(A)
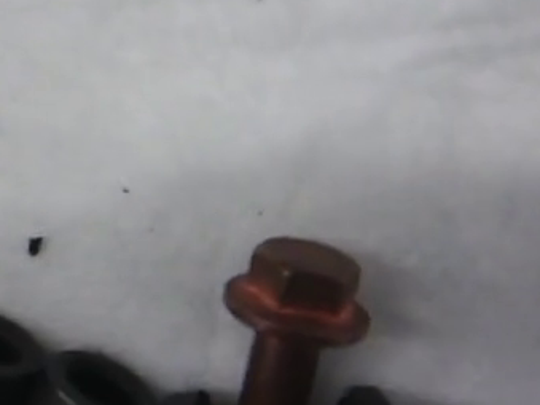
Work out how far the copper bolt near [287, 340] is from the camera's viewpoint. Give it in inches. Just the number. 4.0
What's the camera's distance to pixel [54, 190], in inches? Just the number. 4.6
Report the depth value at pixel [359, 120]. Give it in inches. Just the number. 4.5
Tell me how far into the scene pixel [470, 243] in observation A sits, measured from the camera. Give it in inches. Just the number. 4.6
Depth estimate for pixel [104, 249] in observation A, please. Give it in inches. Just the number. 4.7
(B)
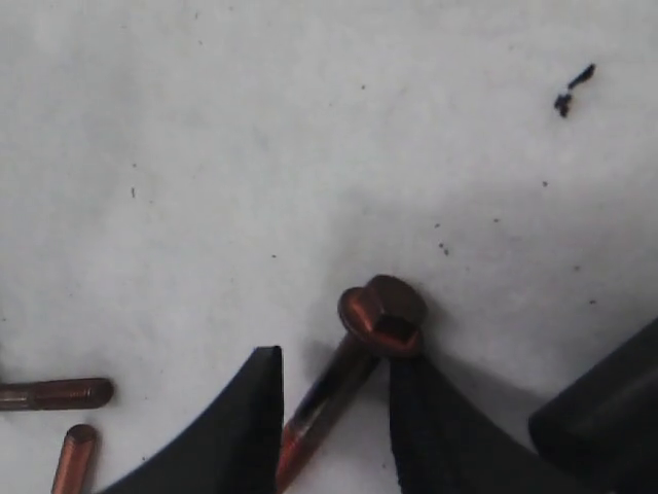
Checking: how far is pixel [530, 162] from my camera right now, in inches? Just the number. 3.9
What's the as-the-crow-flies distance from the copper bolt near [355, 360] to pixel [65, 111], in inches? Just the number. 4.6
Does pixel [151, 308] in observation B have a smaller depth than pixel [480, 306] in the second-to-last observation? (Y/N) N.
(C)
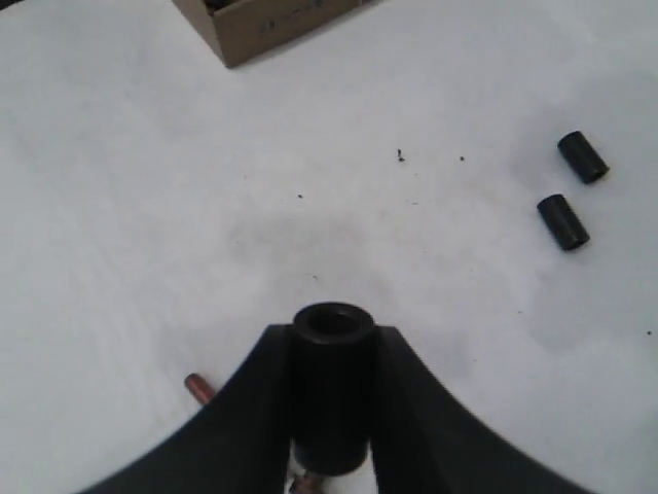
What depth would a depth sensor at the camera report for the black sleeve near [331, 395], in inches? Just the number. 4.1
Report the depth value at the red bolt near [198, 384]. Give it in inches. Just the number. 10.7
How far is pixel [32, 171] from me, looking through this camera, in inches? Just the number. 13.8
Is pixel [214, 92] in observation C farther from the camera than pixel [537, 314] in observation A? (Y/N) Y.
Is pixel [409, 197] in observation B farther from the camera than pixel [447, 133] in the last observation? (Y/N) N.
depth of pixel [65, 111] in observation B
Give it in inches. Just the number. 6.1
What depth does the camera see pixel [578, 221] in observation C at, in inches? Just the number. 12.5
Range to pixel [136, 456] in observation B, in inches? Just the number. 6.5
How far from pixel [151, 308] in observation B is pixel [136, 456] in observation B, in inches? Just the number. 2.1
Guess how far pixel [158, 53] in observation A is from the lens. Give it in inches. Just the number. 4.5
